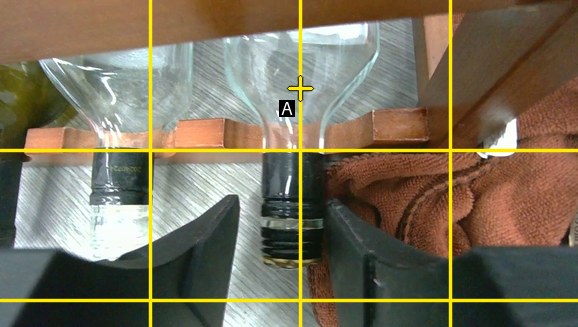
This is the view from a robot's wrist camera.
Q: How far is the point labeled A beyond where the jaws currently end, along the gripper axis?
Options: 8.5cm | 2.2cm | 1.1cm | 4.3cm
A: 2.2cm
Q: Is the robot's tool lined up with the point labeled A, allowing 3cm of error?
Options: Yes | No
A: No
